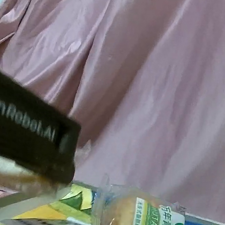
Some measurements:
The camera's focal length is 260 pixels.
1. Distance of the spot at pixel <195, 121> from the lens?
~48.0 centimeters.
2. Find which of the spot at pixel <53, 202> and the spot at pixel <13, 34> lies farther from the camera.
The spot at pixel <13, 34>.
3. How far off is the spot at pixel <195, 121> from the spot at pixel <125, 5>?
~27.5 centimeters.
4. Please report the distance between the lens and the spot at pixel <56, 59>.
~52.5 centimeters.
